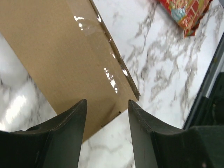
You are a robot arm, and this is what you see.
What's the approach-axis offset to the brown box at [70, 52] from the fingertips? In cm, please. 3.7 cm
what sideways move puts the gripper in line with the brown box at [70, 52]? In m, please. left by 0.038 m
